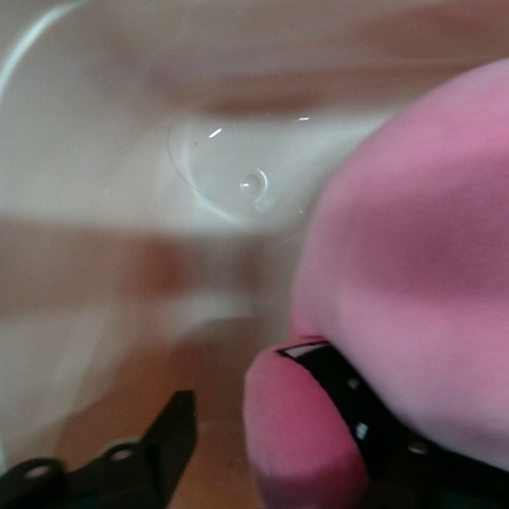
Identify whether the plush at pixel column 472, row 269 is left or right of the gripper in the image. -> right
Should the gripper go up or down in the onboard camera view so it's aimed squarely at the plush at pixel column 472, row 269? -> up
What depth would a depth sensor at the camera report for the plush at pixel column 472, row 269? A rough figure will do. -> 108 millimeters
